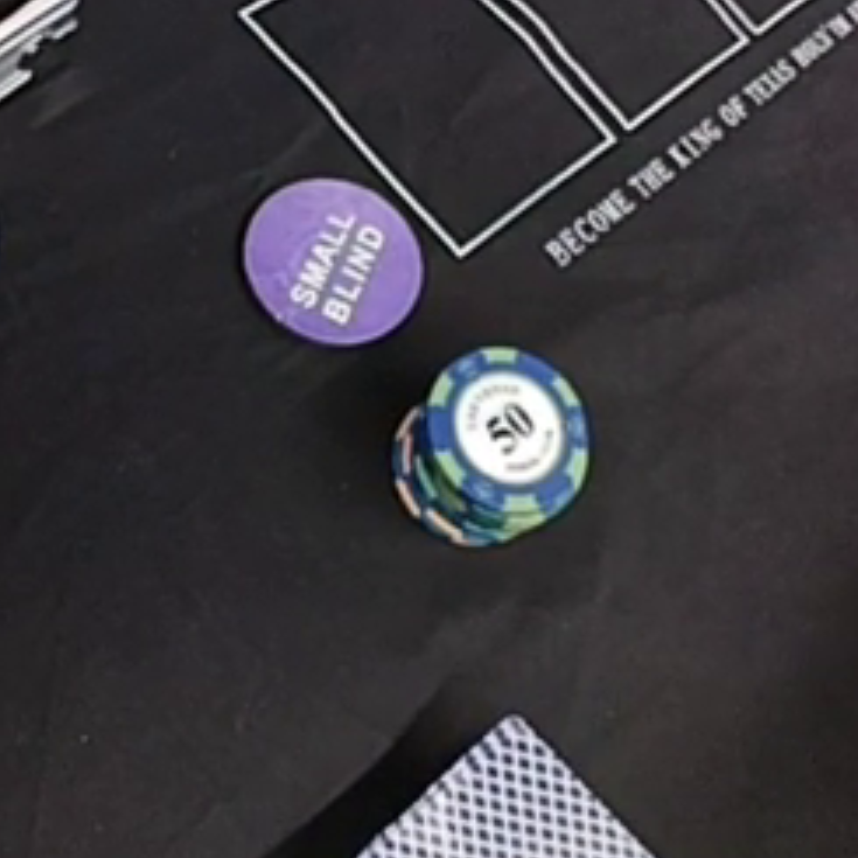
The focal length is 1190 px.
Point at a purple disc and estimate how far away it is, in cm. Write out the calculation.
Location: (334, 257)
Edge pixels: (246, 262), (421, 262)
Span in pixels = 421 - 246 = 175 px
True span: about 4.6 cm
Distance from the camera = focal length * true span / span in pixels = 1190 * 4.6 / 175 = 31.3 cm
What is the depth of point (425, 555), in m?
0.28
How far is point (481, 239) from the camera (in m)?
0.33
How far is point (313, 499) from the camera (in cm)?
28.1
